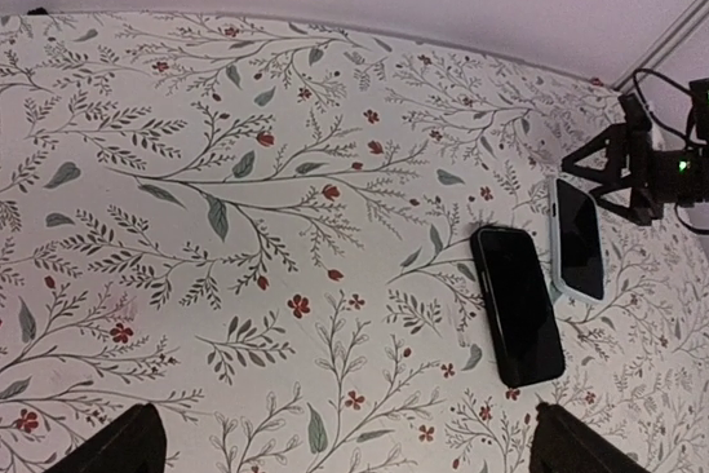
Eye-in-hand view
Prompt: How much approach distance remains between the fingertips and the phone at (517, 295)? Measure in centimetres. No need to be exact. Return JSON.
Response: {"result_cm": 24}

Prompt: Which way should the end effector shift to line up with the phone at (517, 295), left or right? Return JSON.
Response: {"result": "right"}

